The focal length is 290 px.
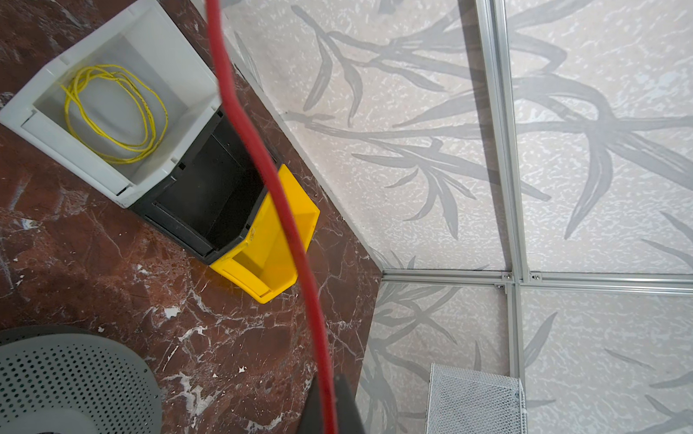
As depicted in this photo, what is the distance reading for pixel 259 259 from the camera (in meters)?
0.509

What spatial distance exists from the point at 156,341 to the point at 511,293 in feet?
2.625

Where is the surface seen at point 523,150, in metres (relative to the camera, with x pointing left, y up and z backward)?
(-0.314, 0.109, -0.538)

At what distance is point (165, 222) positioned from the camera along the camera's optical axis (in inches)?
13.43

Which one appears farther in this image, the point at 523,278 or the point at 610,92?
the point at 523,278

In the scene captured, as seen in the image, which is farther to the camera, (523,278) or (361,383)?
(361,383)

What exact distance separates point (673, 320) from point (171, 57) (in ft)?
3.360

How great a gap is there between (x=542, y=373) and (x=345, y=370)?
453 millimetres

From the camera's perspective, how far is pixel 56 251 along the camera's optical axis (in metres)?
0.281

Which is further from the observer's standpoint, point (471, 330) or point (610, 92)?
point (471, 330)

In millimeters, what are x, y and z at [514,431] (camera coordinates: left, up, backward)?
(-355, -427, -623)

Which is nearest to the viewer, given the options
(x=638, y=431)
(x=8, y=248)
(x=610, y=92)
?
(x=8, y=248)

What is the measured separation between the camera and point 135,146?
0.336m

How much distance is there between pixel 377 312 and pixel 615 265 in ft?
1.990

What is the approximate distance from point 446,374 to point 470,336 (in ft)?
0.517

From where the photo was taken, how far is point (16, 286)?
0.254 meters

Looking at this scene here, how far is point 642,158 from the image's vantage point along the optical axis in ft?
1.626

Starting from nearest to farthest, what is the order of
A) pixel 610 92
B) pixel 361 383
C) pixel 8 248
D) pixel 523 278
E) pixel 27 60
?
1. pixel 8 248
2. pixel 27 60
3. pixel 610 92
4. pixel 523 278
5. pixel 361 383

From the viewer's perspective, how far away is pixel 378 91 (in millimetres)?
522

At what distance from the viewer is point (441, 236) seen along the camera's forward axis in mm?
791

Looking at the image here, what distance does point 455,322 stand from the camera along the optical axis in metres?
0.828

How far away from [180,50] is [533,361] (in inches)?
35.13

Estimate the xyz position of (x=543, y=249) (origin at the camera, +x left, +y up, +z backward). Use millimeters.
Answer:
(-468, -75, -717)
